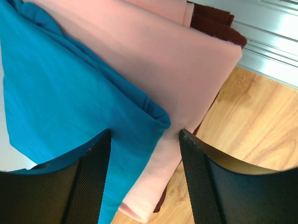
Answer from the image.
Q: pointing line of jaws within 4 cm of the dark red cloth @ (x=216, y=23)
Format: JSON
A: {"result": false}
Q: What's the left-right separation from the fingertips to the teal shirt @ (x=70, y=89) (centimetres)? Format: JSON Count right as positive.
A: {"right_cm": -7}
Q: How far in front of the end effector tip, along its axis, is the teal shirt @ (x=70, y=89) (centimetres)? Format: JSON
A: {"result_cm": 3}
